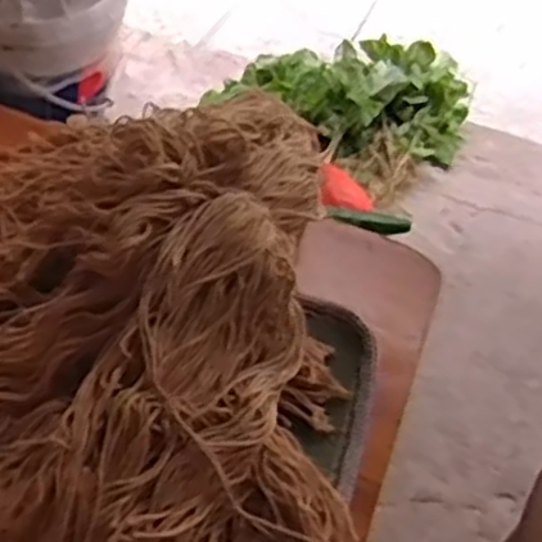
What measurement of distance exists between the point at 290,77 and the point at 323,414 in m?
1.17

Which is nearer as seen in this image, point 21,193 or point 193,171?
point 193,171

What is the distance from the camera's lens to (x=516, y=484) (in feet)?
4.09

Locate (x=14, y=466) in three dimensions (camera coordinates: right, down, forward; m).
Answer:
(-0.118, 0.090, 0.382)

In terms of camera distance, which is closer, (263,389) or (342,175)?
(263,389)

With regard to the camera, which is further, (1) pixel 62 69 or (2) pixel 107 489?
(1) pixel 62 69

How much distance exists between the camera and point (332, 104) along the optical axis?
1543 mm

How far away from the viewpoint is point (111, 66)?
1.34 m

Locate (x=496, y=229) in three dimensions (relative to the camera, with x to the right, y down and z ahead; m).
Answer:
(0.381, -0.069, 1.560)

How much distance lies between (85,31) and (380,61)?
576 mm

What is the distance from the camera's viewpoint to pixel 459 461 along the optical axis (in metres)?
1.26

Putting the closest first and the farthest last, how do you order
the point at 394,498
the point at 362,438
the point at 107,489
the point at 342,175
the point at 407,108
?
the point at 107,489 < the point at 362,438 < the point at 394,498 < the point at 342,175 < the point at 407,108

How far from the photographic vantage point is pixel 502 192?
159.6 cm

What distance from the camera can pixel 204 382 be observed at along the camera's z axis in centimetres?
38.9

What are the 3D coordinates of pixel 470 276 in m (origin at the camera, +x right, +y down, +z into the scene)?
(0.324, 0.012, 1.489)

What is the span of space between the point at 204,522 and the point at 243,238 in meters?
0.13

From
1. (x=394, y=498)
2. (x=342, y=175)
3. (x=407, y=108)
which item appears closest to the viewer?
(x=394, y=498)

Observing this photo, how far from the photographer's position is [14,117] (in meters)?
0.55

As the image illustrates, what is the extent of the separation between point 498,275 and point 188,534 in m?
1.20

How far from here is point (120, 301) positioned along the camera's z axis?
40.0cm

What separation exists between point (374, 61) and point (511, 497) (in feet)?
2.57

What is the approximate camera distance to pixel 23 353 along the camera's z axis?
40.6 cm
